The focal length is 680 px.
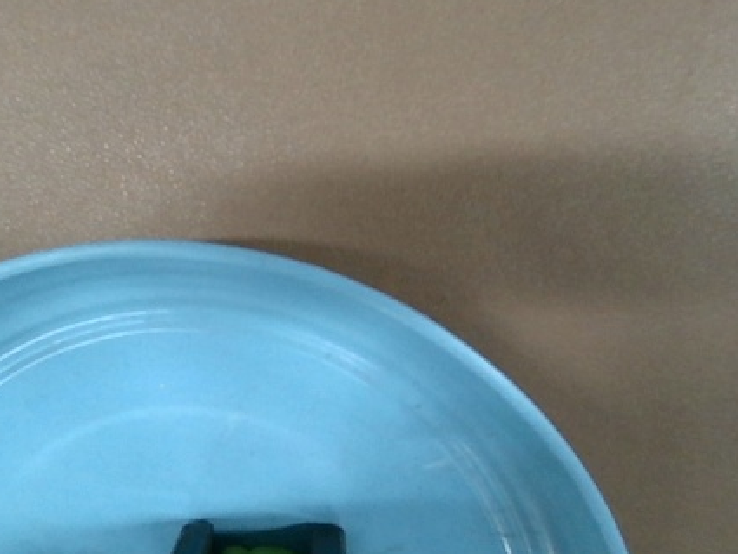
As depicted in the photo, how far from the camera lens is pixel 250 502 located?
0.15 metres

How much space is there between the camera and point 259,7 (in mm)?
144

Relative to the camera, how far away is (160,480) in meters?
0.15

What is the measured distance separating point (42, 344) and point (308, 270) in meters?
0.07

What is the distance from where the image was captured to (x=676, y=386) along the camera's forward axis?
0.15m

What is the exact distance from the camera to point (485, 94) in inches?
5.78

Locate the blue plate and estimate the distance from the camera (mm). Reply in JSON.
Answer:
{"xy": [471, 415], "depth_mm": 139}

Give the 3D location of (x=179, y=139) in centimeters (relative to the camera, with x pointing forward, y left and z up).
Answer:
(14.6, 4.1, 3.0)

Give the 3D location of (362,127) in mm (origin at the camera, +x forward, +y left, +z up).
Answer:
(147, 2, 31)

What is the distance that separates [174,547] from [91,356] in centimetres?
4.6

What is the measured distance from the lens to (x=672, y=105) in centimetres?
14.8

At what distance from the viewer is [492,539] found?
15.1 cm

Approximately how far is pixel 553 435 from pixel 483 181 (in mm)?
55

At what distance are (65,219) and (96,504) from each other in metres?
0.07

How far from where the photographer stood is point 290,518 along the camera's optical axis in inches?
5.97
